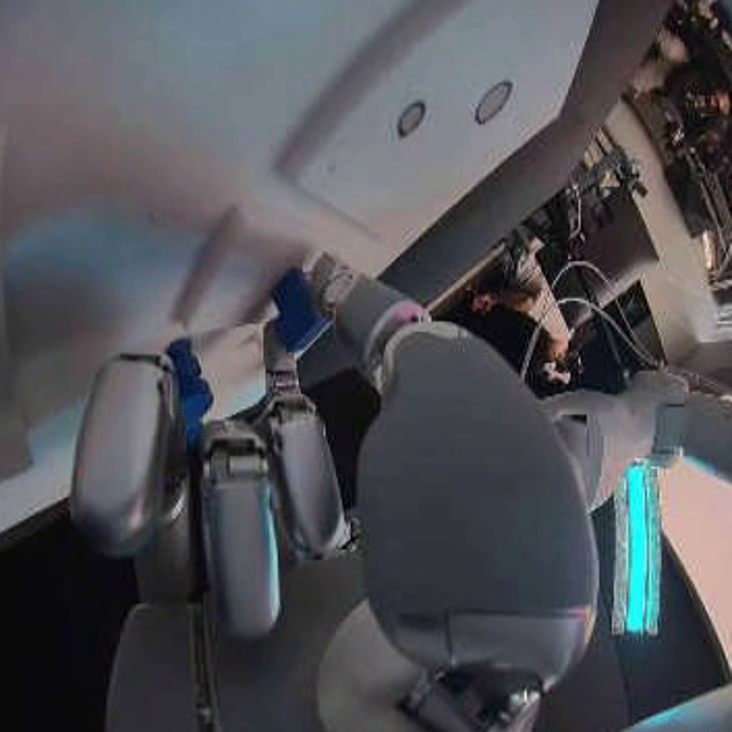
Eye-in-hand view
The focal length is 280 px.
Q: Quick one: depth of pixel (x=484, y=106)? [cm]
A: 10.2
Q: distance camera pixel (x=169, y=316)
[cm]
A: 9.5
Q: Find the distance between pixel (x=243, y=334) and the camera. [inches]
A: 6.3
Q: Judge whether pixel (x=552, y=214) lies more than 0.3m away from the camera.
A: yes
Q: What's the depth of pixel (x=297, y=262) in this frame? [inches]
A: 4.9
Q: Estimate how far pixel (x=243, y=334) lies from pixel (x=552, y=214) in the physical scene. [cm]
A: 80.7
